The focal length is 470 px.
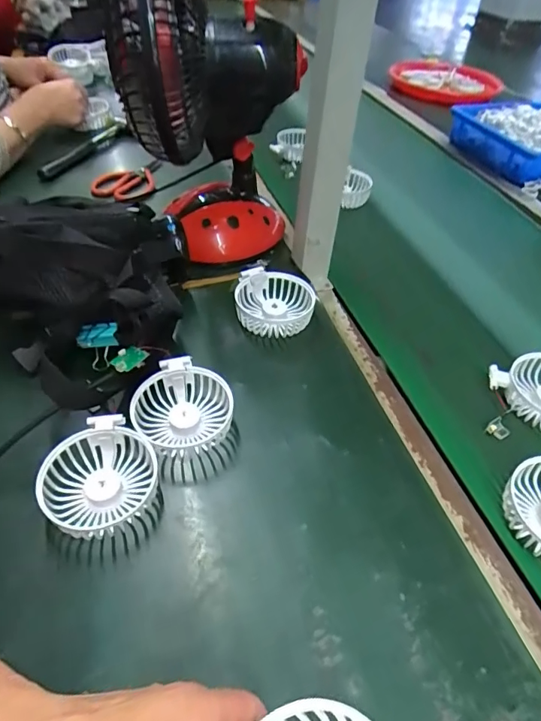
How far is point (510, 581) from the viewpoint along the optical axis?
1.157ft

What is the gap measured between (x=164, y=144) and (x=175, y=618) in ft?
1.528

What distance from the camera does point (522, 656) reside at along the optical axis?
31.8 cm

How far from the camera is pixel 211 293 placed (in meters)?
0.586

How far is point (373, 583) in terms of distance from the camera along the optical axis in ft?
1.133

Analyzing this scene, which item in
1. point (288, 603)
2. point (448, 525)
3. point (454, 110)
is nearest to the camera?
point (288, 603)

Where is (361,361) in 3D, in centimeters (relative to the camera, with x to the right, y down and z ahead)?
(9.7, 0.1, 50.0)

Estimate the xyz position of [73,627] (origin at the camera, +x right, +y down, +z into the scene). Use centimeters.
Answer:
(-13.7, 18.6, 32.4)

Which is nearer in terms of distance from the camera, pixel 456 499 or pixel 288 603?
pixel 288 603

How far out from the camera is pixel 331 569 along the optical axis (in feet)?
1.151

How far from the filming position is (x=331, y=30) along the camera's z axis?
39.9 centimetres

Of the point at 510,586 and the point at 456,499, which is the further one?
the point at 456,499

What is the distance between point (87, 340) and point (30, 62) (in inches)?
24.99

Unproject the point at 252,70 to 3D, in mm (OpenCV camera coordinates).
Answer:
(-19, -306, 492)

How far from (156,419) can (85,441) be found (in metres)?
0.064

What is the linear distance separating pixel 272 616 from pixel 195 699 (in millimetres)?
126

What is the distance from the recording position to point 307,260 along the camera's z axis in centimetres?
56.5

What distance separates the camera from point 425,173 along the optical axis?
836 millimetres

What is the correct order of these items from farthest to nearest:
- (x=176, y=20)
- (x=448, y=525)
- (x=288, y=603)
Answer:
(x=176, y=20) → (x=448, y=525) → (x=288, y=603)

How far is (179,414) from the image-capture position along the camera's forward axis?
0.421 meters

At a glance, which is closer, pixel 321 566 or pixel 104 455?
pixel 321 566

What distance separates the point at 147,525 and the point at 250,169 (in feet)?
1.468

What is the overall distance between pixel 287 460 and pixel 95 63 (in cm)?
102.4
